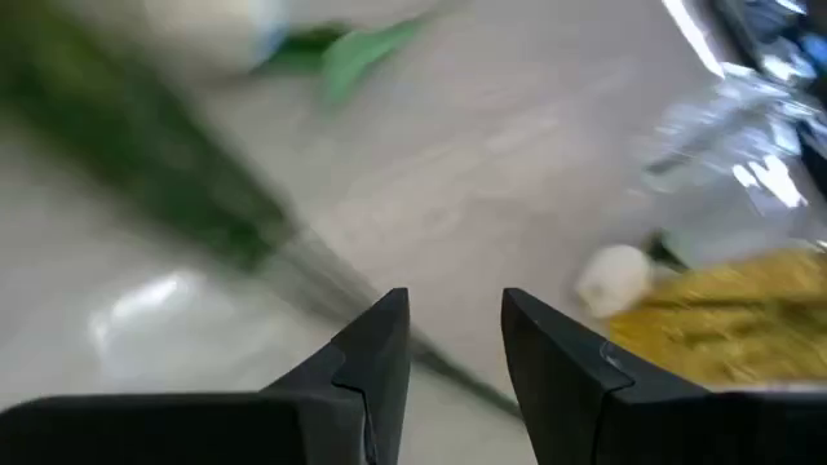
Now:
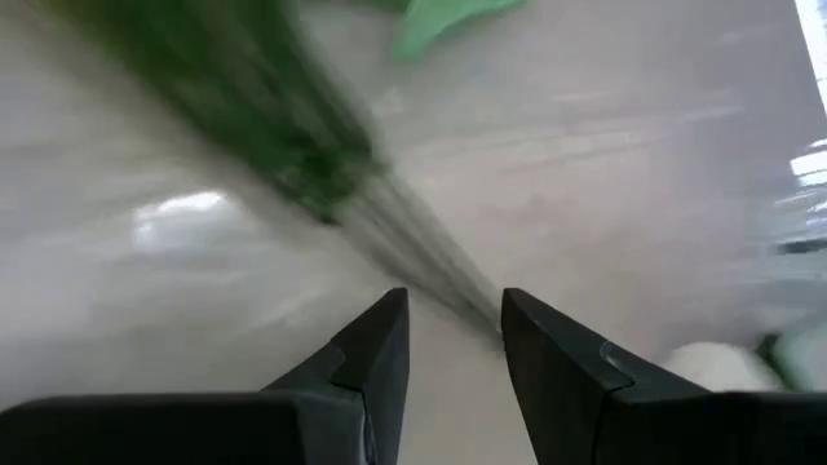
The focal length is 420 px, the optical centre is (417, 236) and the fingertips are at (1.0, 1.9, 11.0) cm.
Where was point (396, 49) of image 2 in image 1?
[323, 101]
